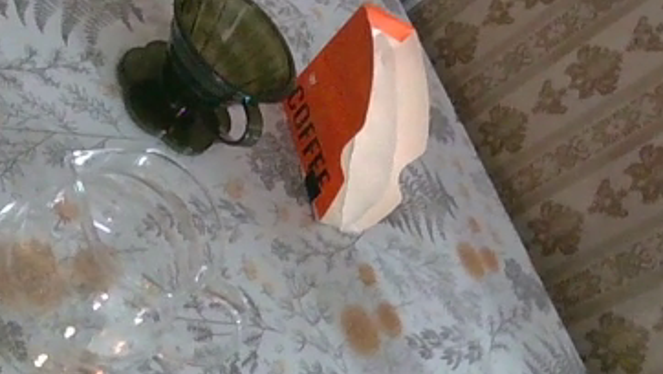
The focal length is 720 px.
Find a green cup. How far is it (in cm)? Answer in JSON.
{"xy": [217, 33], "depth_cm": 52.3}
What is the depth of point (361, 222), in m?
0.580
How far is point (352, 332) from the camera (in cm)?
52.8
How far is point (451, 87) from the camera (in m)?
0.988
